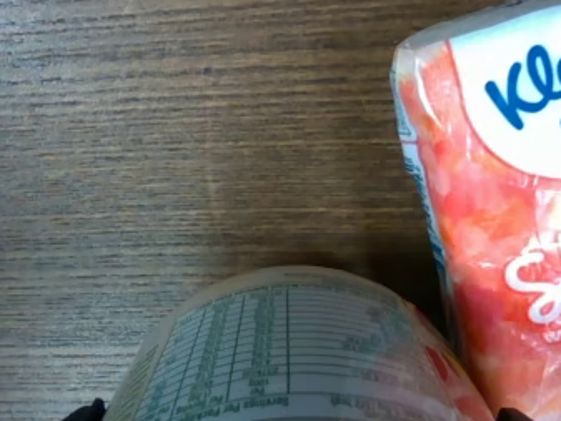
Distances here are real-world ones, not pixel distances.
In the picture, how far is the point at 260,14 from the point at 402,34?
0.088 feet

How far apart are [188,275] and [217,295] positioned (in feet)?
0.08

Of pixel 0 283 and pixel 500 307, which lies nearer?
pixel 500 307

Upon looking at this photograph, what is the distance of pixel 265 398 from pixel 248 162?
0.185 ft

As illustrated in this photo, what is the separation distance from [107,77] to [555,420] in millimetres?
109

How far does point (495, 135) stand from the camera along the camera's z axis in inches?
3.25

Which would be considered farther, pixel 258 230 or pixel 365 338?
pixel 258 230

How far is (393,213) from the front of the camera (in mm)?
112

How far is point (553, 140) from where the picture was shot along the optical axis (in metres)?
0.08

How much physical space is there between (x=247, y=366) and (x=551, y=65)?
62 mm

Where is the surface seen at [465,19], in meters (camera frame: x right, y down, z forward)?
(0.031, -0.032, 0.092)

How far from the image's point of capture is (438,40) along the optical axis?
8.2cm

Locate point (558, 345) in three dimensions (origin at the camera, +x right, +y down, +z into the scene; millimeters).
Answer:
(49, 24, 92)

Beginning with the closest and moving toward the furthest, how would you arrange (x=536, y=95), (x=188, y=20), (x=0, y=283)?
(x=536, y=95), (x=188, y=20), (x=0, y=283)

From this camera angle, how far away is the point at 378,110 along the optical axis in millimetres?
107

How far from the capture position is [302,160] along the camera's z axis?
111 millimetres

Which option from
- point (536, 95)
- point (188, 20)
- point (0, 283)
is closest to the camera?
point (536, 95)

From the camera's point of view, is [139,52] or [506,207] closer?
[506,207]

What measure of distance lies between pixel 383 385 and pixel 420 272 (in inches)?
1.90

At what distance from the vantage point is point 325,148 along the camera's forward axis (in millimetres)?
110

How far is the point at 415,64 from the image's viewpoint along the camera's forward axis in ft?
0.27

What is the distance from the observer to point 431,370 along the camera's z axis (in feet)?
0.27

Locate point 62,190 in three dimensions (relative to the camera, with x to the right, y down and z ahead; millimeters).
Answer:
(-47, -4, 119)
